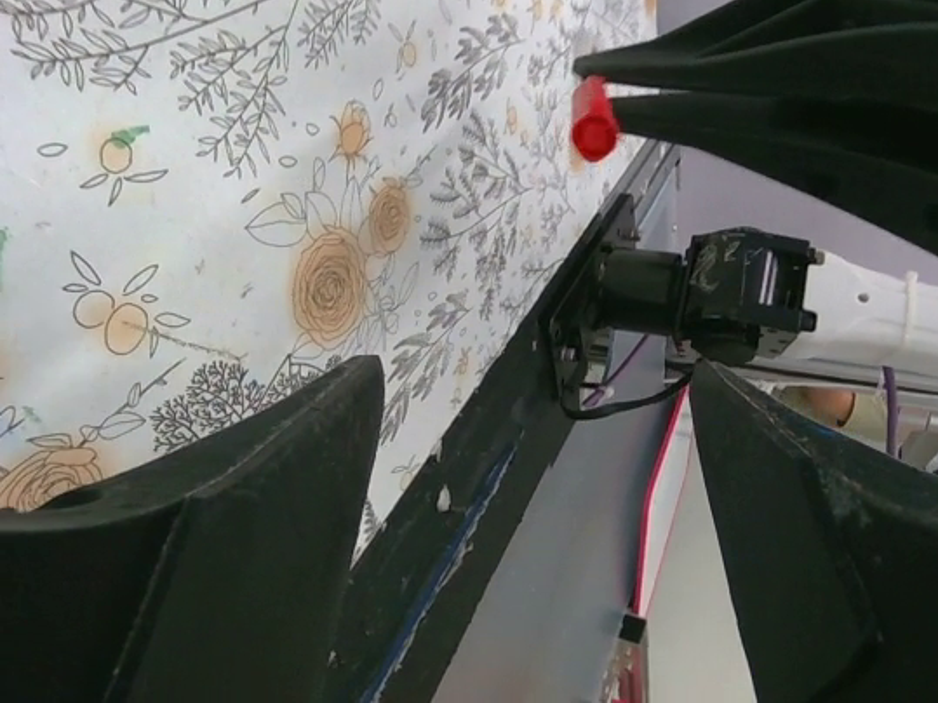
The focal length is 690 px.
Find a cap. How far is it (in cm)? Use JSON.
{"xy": [594, 129], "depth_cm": 17.4}
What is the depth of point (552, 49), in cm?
40.1
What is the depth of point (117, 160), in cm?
16.0
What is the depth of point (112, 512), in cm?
6.8
